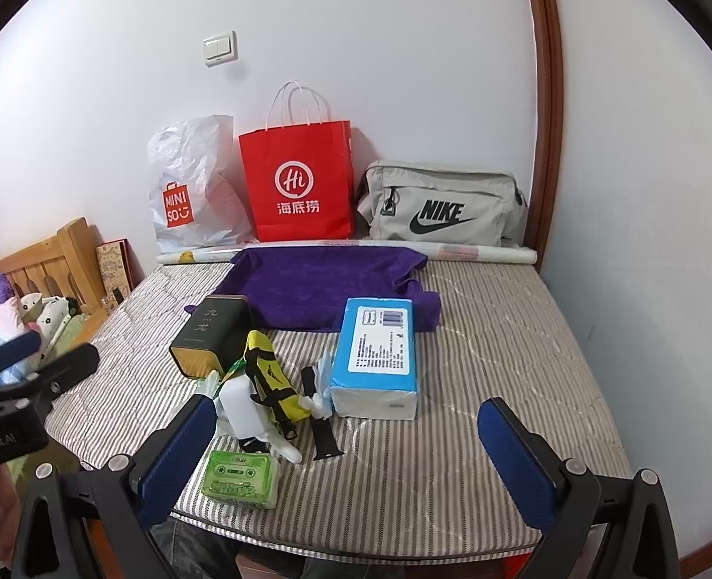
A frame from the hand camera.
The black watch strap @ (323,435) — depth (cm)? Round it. About 31 cm
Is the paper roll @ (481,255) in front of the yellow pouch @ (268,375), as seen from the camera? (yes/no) No
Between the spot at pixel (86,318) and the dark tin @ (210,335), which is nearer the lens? The dark tin @ (210,335)
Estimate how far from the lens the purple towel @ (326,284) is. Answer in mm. About 560 mm
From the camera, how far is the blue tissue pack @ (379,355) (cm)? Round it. About 33 cm
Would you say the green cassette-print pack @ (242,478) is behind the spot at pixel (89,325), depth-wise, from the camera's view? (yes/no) No
